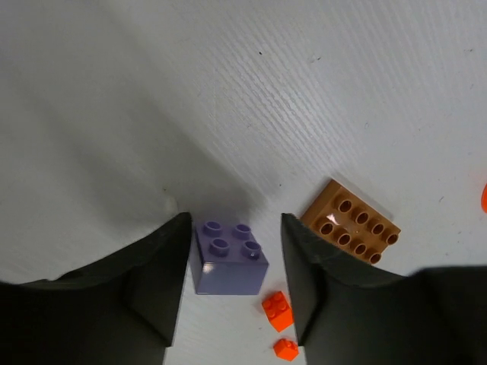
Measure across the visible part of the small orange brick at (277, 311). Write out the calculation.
Physical span ≈ 2.1 cm
Opposite edges: (270, 296), (286, 327)
Span in the image = sqrt((286 - 270)^2 + (327 - 296)^2) = 35 px
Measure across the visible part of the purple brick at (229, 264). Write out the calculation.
Physical span ≈ 3.4 cm
Opposite edges: (229, 226), (229, 294)
Span in the image = 294 - 226 = 68 px
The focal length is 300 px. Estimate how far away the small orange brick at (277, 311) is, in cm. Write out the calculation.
Distance from the camera = focal length * physical span / span in the image = 300 * 2.1 / 35 = 18.0 cm
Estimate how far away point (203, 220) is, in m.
0.154
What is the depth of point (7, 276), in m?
0.136
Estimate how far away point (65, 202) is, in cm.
13.0
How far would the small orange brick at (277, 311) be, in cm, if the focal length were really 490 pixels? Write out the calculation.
Distance from the camera = focal length * physical span / span in the image = 490 * 2.1 / 35 = 29.4 cm
